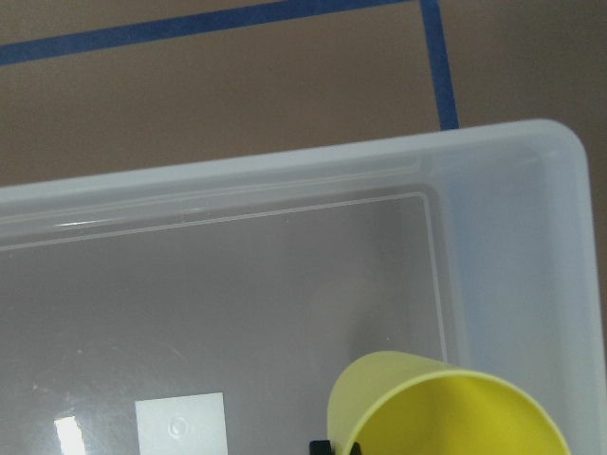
Q: I want to know how far the point at x=473, y=436 is from the camera. Write numbers in words.
A: Twenty centimetres.
Q: Checking: how far is the point at x=74, y=296 from my camera right now? Write numbers in words.
A: Twenty-three centimetres.
Q: between the point at x=487, y=421 and the point at x=593, y=117 which is further from camera
A: The point at x=593, y=117.
Q: Distance from the point at x=74, y=296 to the point at x=507, y=355? Write numbers in words.
A: Twenty-two centimetres.
Q: Find out if the point at x=203, y=401 is farther than 10 centimetres from the camera
(yes/no)
A: Yes.
Q: Is the point at x=507, y=355 more than 40 centimetres from where the picture was taken? (yes/no)
A: No.
Q: Give me the depth of the point at x=469, y=436. Write numbers in words.
A: Twenty centimetres.
